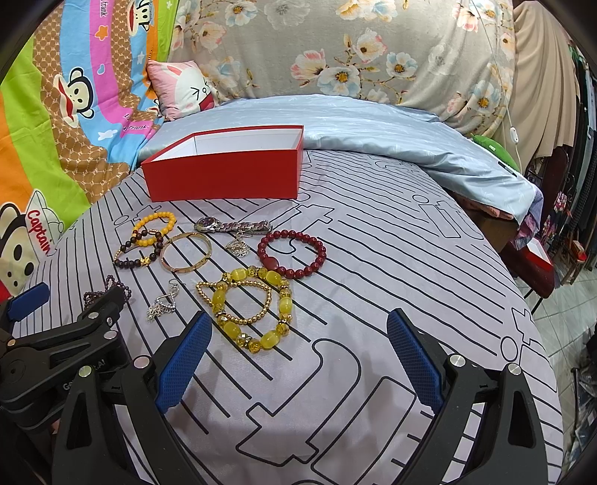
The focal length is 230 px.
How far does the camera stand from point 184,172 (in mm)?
267

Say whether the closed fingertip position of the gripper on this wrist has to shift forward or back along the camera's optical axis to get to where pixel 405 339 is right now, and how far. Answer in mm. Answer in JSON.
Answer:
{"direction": "back", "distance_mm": 39}

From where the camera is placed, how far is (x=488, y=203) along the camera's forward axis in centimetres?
41.2

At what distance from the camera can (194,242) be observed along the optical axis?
0.749 feet

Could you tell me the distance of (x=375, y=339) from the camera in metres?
0.148

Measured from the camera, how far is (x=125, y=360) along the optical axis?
0.082 m

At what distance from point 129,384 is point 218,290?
0.408 ft

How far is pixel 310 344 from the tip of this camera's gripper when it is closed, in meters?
0.033

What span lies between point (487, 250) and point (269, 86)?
1.227m

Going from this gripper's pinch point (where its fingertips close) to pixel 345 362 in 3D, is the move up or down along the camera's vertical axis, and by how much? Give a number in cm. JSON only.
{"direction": "down", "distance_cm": 3.6}

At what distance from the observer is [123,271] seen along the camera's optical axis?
0.635 ft

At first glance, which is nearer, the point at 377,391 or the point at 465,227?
the point at 377,391

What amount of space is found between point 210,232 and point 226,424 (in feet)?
0.630

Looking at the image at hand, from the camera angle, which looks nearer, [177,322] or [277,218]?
[177,322]

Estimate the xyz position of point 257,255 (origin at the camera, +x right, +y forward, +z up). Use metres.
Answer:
(-0.040, 0.216, -0.004)

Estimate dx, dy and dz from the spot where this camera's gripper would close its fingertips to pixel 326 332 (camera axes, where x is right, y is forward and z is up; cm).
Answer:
(1.8, 2.6, -2.0)

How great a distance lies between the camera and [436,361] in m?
0.067

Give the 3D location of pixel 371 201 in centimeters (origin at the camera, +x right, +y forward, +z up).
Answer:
(9.5, 29.2, 6.6)

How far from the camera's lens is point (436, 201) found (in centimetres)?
29.9

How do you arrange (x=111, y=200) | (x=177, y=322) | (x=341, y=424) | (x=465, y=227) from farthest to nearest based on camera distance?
(x=111, y=200), (x=465, y=227), (x=177, y=322), (x=341, y=424)

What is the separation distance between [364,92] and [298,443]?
134.1 cm

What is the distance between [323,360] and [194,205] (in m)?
0.253

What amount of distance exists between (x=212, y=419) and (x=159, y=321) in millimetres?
90

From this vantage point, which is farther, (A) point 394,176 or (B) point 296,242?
(A) point 394,176

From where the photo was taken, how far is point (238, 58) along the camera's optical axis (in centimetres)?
84.6

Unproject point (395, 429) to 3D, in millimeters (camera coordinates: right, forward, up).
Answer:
(57, 98, -105)

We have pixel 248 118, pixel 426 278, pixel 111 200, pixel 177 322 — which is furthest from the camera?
pixel 248 118
